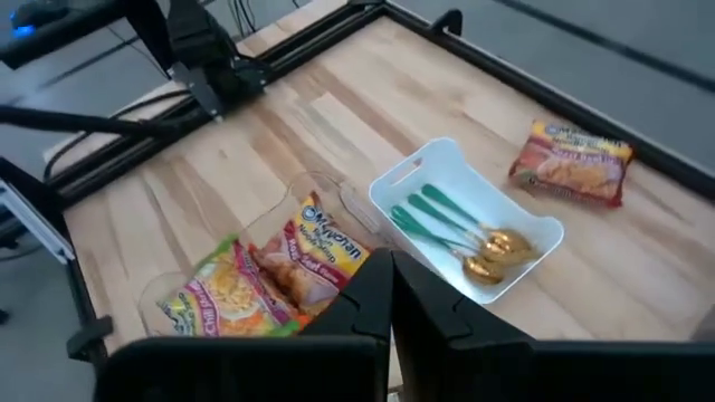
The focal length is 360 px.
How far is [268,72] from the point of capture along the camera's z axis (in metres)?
0.713

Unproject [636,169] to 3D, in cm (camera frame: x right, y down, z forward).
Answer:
(38.9, -4.7, 50.4)

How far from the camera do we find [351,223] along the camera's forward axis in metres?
0.525

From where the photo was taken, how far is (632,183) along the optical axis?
49.3 centimetres

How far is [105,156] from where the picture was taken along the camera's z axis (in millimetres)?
655

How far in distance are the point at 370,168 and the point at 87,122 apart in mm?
445

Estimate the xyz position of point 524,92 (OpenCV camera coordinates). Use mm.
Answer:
(278, -184, 603)

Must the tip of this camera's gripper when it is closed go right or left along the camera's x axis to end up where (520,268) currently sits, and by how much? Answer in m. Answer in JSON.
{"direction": "right", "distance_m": 0.173}

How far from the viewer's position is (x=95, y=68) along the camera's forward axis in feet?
7.959

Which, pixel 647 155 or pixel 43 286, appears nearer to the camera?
pixel 647 155

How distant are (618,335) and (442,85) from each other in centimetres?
45.4

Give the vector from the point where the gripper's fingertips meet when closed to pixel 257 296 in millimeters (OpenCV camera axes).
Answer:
(-111, 76, 255)

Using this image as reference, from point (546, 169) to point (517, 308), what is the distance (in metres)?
0.187

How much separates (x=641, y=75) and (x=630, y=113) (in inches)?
10.85

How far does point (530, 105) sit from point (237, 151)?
1.636ft

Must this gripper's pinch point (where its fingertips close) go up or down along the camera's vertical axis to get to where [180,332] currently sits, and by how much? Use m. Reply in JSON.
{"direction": "down", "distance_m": 0.112}

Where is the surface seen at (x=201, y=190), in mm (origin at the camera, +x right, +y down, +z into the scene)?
(-259, -20, 600)

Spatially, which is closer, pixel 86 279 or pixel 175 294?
pixel 175 294

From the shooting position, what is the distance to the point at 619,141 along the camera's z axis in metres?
0.494

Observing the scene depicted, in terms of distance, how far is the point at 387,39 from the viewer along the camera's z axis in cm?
73.8

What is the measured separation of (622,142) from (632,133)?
0.025 m

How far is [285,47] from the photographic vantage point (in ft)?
2.470

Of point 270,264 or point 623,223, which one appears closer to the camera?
point 270,264

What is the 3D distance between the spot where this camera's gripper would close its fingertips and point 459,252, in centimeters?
38.5

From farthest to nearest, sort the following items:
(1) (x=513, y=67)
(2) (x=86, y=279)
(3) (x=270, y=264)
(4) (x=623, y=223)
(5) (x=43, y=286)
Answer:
(5) (x=43, y=286) → (1) (x=513, y=67) → (2) (x=86, y=279) → (4) (x=623, y=223) → (3) (x=270, y=264)

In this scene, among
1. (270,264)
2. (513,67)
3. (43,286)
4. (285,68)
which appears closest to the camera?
(270,264)

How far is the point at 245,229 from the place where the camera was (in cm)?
54.7
